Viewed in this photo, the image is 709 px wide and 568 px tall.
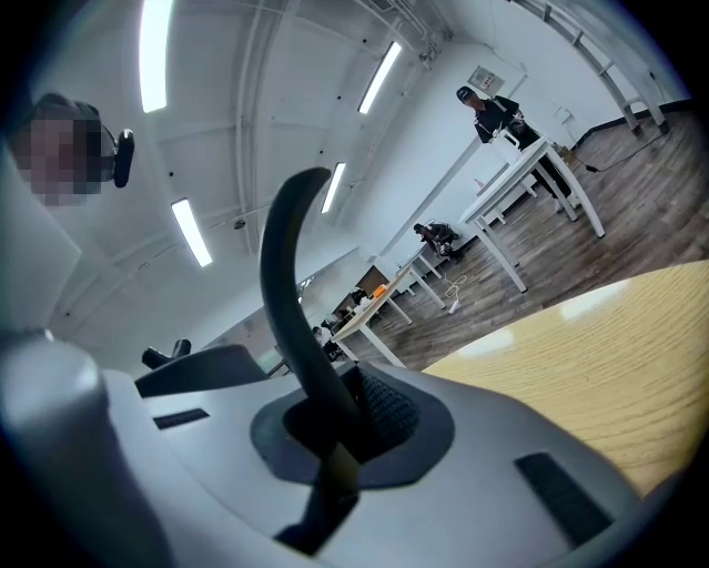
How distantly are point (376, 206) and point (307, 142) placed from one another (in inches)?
94.98

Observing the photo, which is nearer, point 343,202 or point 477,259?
point 477,259

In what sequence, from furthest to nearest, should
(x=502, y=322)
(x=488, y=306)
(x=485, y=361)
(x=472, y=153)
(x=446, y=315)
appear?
1. (x=472, y=153)
2. (x=446, y=315)
3. (x=488, y=306)
4. (x=502, y=322)
5. (x=485, y=361)

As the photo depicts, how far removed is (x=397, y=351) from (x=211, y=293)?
399.7cm

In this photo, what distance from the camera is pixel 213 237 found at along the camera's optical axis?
2.632 metres

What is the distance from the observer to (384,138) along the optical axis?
3.136m

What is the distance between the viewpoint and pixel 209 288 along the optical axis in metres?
3.101

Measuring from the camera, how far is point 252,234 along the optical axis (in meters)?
3.307

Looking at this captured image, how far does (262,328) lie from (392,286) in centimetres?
525.7

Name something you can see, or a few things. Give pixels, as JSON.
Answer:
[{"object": "curved black handle", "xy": [290, 277]}]

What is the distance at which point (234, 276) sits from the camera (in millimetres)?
3467

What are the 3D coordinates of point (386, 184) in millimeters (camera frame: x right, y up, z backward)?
(810, 2499, -3788)

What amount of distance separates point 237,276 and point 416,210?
4560 mm

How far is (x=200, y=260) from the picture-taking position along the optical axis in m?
1.963

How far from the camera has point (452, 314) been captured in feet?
5.962

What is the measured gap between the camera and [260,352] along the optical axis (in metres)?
5.081

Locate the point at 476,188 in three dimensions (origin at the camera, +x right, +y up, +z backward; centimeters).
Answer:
(243.6, 190.3, -260.6)

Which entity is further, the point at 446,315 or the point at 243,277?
the point at 243,277
